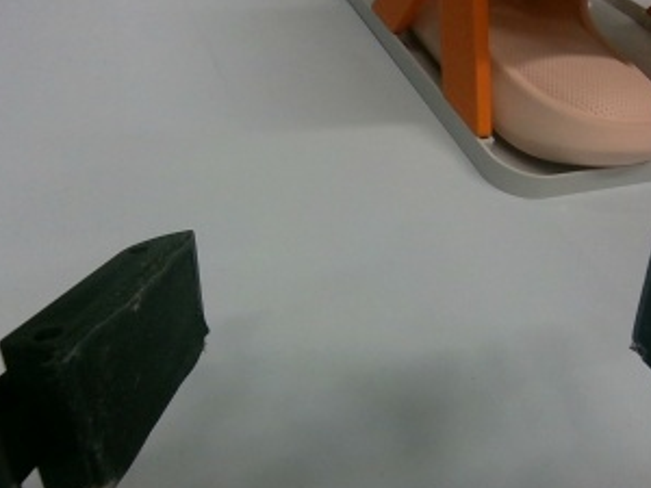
- Please report the distance between the lens and the pink slide at 554,85. Use cm. Tell me briefly.
- Roughly 19.3 cm.
- Please give distance of point 103,150 from the pink slide at 554,85. Use cm. Tell me briefly.
- Just about 19.1 cm.
- is point 181,402 behind point 155,230 depth-wise
Return a boolean.
- False
